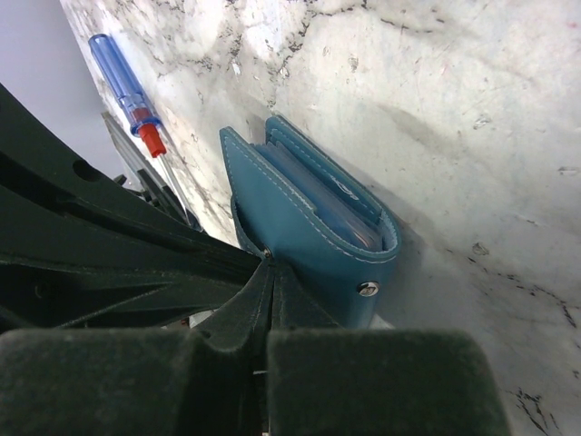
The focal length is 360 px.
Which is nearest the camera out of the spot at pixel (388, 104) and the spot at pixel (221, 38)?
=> spot at pixel (388, 104)
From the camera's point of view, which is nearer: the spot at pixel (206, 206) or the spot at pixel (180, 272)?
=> spot at pixel (180, 272)
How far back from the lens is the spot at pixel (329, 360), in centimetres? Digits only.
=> 3.2
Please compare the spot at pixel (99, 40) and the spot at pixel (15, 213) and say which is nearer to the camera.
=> spot at pixel (15, 213)
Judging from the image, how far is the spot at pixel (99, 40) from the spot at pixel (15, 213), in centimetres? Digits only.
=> 25.8
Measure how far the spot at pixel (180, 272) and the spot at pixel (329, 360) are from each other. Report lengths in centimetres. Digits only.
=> 10.7
